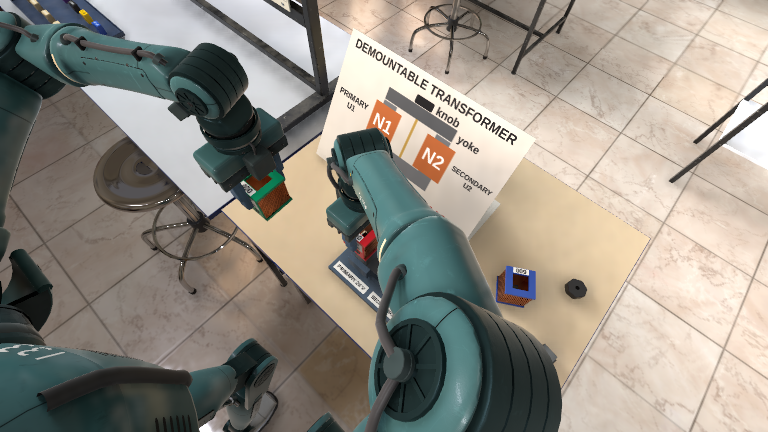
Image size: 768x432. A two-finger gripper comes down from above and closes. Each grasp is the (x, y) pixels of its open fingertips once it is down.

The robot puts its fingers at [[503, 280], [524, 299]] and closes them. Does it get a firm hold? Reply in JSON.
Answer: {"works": false, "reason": "too_narrow"}

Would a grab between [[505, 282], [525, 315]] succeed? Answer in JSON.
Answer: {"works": false, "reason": "finger_hits_object"}

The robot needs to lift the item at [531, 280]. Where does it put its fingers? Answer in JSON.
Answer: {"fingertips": [[493, 281], [537, 289]]}

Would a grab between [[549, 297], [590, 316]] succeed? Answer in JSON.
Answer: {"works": false, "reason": "misses"}

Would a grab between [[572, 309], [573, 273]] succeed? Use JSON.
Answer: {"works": true}

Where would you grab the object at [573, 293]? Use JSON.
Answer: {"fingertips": [[563, 279], [583, 303]]}

